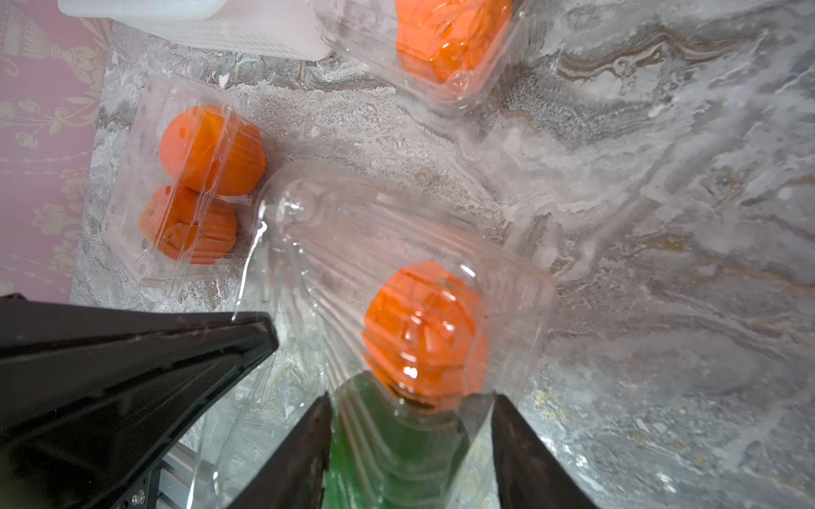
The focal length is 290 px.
Operator: If the gripper ignored the item closer to the image's bottom edge, which of the bright orange @ (x=193, y=133) or the lumpy orange fruit @ (x=448, y=32) would it pick?
Robot: the lumpy orange fruit
Operator: Counting sideways only, which of the bright orange @ (x=193, y=133) or the lumpy orange fruit @ (x=448, y=32) sits farther from the left side of the frame?
Robot: the lumpy orange fruit
Operator: Suppose the bright orange @ (x=193, y=133) were placed in the lumpy orange fruit @ (x=448, y=32)'s spot. Would it appear larger in the camera image than it does now?
Robot: yes
Operator: Which direction, left or right, is a sideways-moving arm going if it passes over the bright orange @ (x=193, y=133) before the lumpy orange fruit @ (x=448, y=32)?
Robot: right
